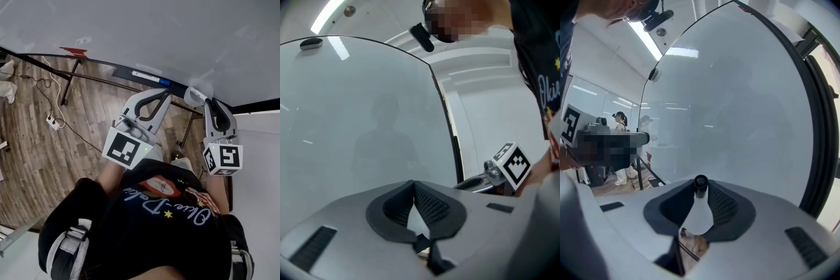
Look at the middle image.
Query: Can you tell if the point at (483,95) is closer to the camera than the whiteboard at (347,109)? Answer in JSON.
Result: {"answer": false}
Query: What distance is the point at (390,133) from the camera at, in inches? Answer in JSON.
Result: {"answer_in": 8.0}
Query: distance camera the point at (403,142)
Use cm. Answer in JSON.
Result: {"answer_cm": 21.8}
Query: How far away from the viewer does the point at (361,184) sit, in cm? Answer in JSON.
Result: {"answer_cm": 13.5}
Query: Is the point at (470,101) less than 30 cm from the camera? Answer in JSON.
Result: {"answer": false}
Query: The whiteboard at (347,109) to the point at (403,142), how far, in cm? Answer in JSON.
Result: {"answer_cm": 16.6}
